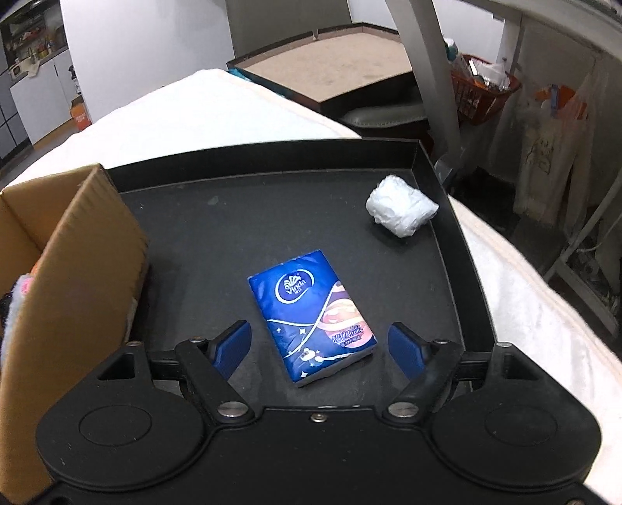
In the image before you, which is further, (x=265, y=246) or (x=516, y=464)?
(x=265, y=246)

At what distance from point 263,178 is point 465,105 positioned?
13.71 inches

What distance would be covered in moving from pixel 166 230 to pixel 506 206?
576 millimetres

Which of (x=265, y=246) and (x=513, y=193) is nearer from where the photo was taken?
(x=265, y=246)

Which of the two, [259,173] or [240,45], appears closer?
[259,173]

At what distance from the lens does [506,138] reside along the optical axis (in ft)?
1.737

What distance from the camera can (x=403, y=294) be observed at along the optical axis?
0.591 ft

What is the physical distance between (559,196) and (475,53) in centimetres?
37.6

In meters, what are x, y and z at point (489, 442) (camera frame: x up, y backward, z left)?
(-0.036, -0.040, -0.033)

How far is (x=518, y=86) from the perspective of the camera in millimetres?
364

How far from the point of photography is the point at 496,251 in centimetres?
19.3

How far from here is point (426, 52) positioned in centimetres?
25.6

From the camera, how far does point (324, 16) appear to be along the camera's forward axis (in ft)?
1.942

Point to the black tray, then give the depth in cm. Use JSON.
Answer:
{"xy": [272, 163], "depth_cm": 24.2}

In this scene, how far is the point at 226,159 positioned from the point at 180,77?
134.1cm

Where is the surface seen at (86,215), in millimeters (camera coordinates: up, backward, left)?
(21, -114, 121)

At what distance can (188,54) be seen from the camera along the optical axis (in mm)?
1067

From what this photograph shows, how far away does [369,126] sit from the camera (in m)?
0.369
